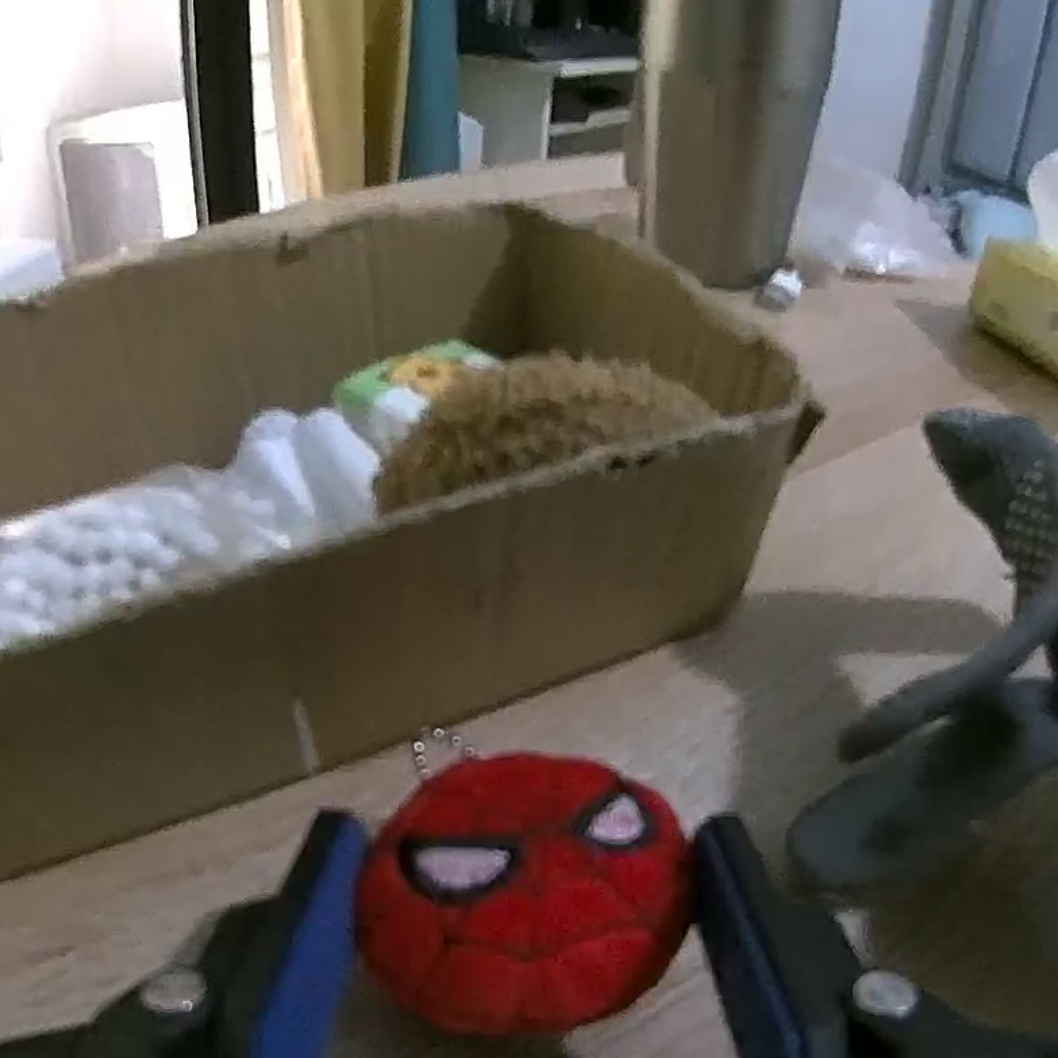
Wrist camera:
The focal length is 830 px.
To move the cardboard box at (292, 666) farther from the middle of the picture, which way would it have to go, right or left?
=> left
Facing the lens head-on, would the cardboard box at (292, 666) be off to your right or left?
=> right
